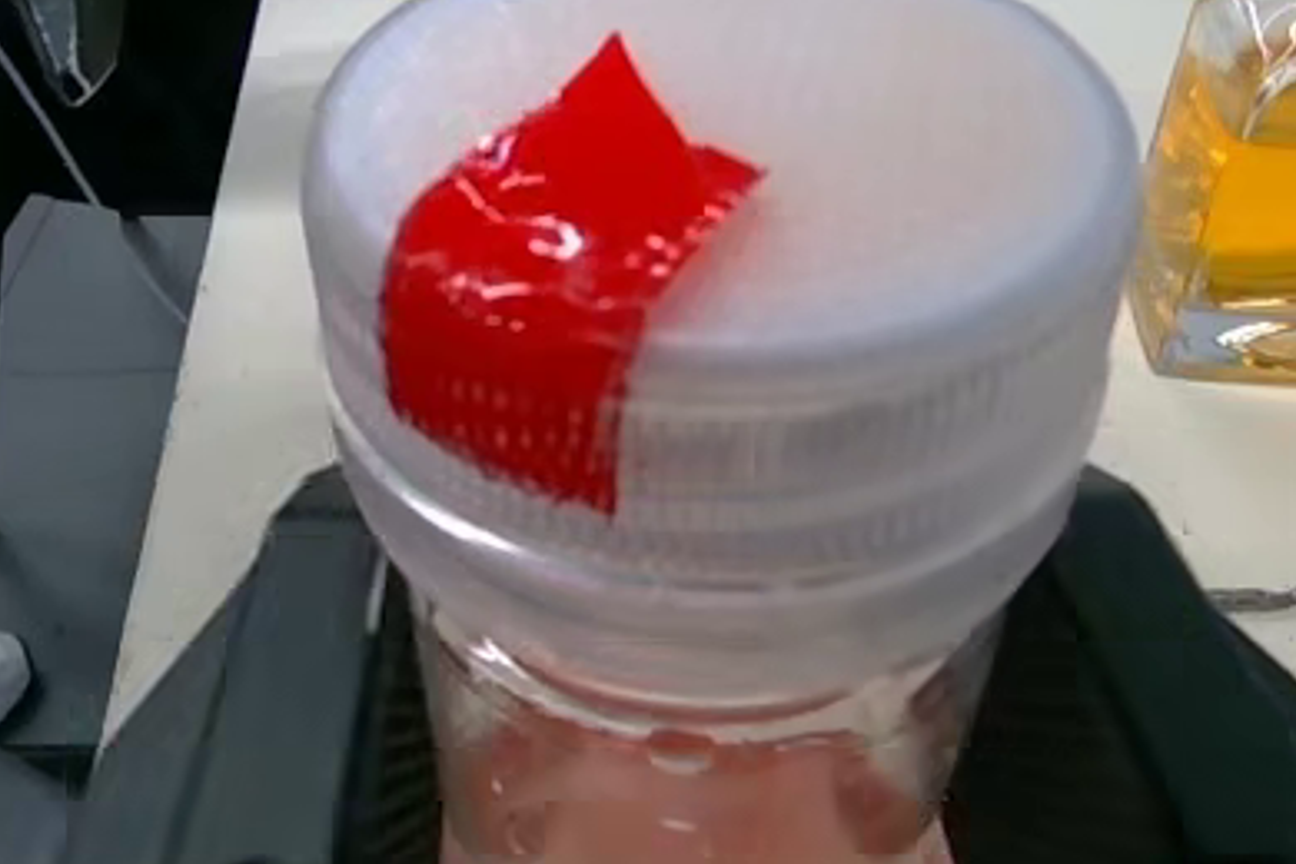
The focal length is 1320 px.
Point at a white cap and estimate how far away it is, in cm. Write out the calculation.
Pixel: (948, 427)
Opposite edges: (320, 312), (1114, 312)
Apparent size = 1114 - 320 = 794 px
True size ≈ 3.6 cm
Depth = focal length · true size / apparent size = 1320 · 3.6 / 794 = 6.0 cm
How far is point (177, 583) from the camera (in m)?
0.29
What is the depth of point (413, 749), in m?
0.07
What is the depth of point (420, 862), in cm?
6.9
